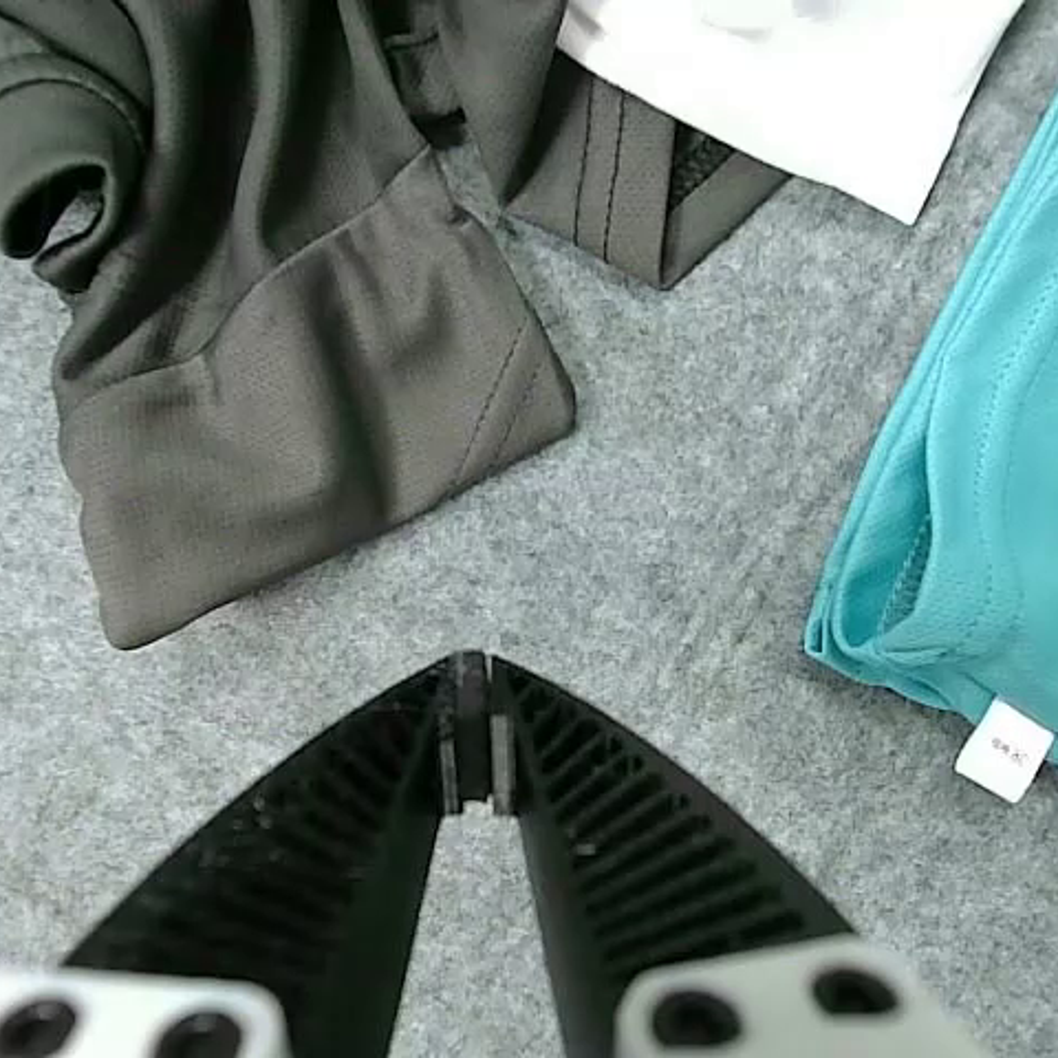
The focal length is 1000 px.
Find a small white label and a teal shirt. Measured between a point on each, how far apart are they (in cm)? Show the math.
Small white label: at (1003, 754), depth ≈ 19.2 cm
Teal shirt: at (1043, 552), depth ≈ 18.3 cm
Gap in the image plane ≈ 3.9 cm
Depth gap = 19.2 - 18.3 = 0.9 cm
Distance = √(gap in the image plane² + depth gap²) = √(3.9² + 0.9²) = 4.0 cm
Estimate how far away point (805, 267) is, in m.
0.198
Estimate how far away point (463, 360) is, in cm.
19.4
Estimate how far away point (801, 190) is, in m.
0.196
